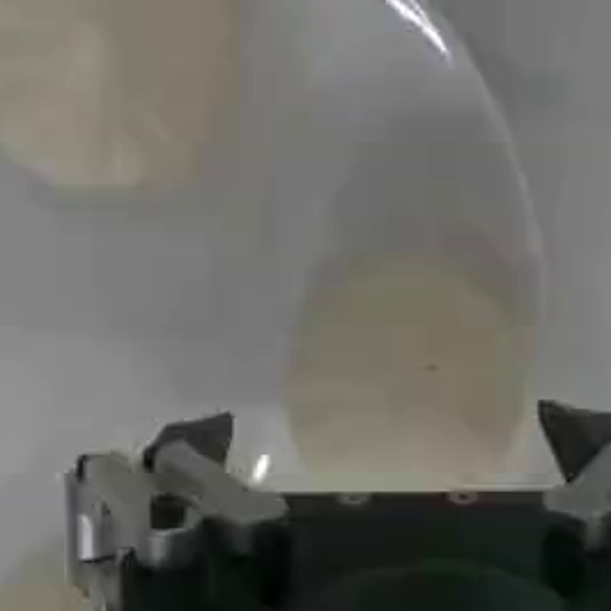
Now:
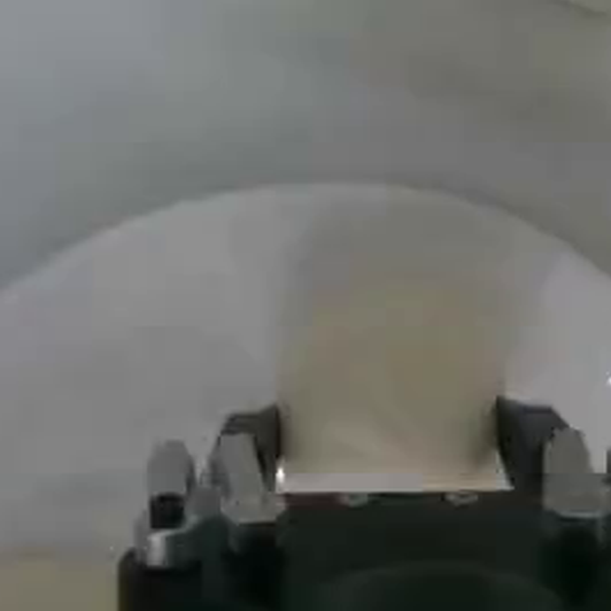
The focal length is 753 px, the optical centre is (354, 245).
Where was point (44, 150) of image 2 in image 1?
out of view
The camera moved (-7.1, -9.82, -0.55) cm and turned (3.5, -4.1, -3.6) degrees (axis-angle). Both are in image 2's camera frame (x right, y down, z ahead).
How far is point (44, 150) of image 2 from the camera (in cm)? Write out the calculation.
Match in image 1: out of view, so can't triangulate
Depth by eye ~ 21.7 cm
